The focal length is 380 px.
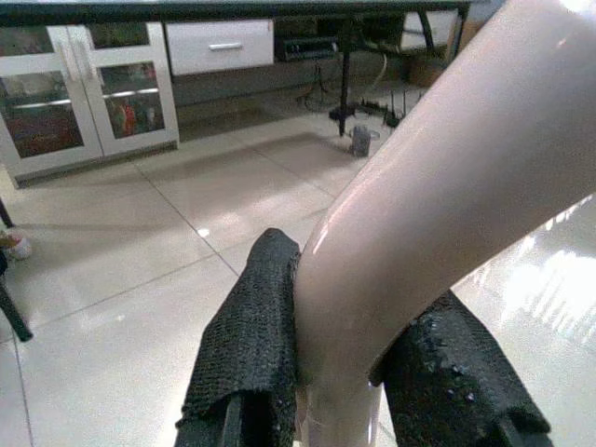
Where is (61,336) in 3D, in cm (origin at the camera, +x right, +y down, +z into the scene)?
(-52.5, 26.3, 83.2)

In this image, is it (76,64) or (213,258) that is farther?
(76,64)

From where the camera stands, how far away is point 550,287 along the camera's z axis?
0.98 m

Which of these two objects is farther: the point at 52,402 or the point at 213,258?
the point at 213,258

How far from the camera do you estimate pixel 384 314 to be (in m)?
0.06

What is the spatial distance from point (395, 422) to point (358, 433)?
0.02 metres

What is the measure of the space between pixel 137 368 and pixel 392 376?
2.729ft

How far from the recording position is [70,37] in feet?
4.29

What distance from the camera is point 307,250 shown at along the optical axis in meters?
0.07

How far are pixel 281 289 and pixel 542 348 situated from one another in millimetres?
970

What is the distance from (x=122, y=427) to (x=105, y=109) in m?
1.22

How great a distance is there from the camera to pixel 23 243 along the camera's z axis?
105.3 cm

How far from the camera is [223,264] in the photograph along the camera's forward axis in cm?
100.7

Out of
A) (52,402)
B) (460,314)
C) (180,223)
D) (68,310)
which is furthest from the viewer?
(180,223)

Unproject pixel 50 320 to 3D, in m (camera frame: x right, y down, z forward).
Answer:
(-0.572, 0.237, 0.865)

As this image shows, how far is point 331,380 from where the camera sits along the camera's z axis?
0.07m

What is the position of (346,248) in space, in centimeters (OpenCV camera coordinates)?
(0.8, 0.5, 6.2)

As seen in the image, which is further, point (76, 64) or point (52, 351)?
point (76, 64)

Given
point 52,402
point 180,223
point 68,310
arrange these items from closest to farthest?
point 52,402, point 68,310, point 180,223

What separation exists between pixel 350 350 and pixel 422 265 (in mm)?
20

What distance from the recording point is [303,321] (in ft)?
0.22

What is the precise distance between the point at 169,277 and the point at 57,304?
263 millimetres

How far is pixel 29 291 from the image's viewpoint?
93.2 cm
